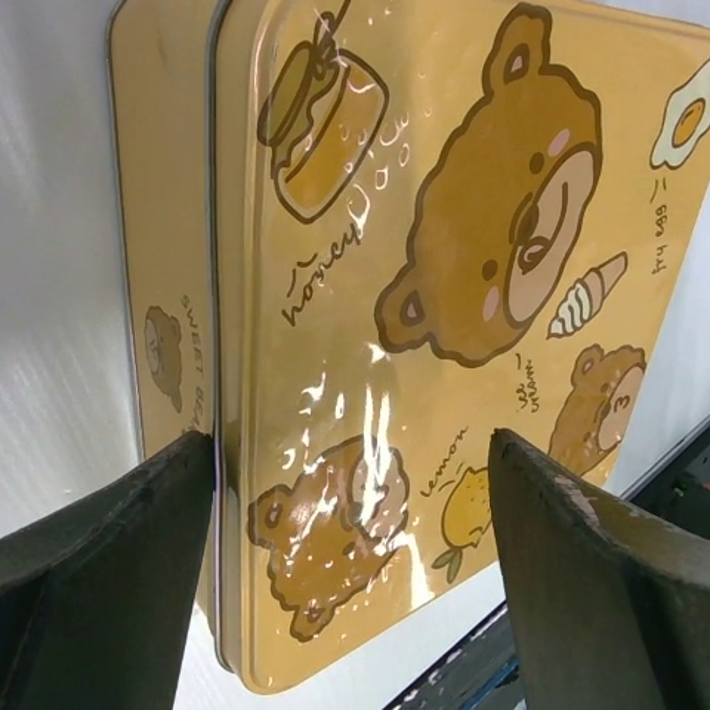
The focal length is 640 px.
[request] how much left or right till im lined up with the gold tin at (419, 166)
Answer in centimeters. Answer in JSON. Use signs: + is right.
[reply] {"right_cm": 1.5}
[request] What is the distance between the camera and the gold tin, in centimeters? Answer in JSON.
[reply] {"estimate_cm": 13.4}
